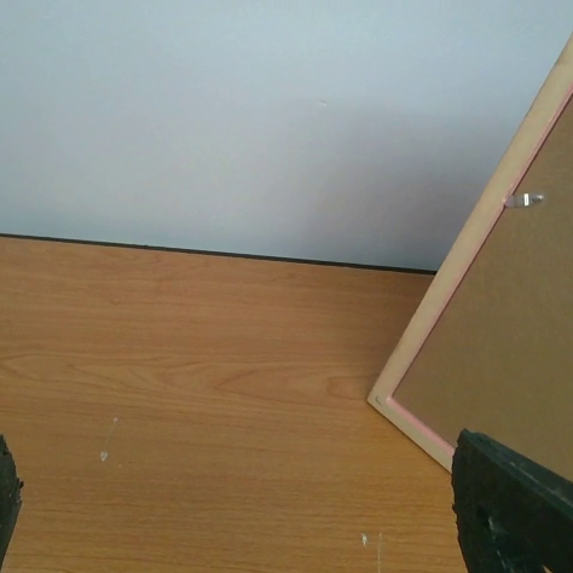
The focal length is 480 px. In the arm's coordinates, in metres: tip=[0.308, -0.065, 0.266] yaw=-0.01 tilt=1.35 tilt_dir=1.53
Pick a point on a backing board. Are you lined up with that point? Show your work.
Backing board: at (532, 339)
Going straight down, the gripper lands: below the image
Offset right in the image ~ 0.220 m
Offset up in the image ~ 0.181 m
Image right, in the arm's axes = (cos(yaw), sin(yaw)) = (cos(-0.01), sin(-0.01)) = (1.000, -0.010)
Image up, in the arm's axes = (-sin(yaw), cos(yaw)) = (0.010, 1.000)
Move = offset right * image right + offset up * image up = 0.220 * (1.000, -0.010) + 0.181 * (0.010, 1.000) = (0.222, 0.179) m
New position = tip + move = (0.308, -0.065) + (0.222, 0.179) = (0.530, 0.114) m
Distance to move = sqrt(0.222**2 + 0.179**2) = 0.285 m
Lined up (within 0.02 m)? 0.285 >= 0.02, so no
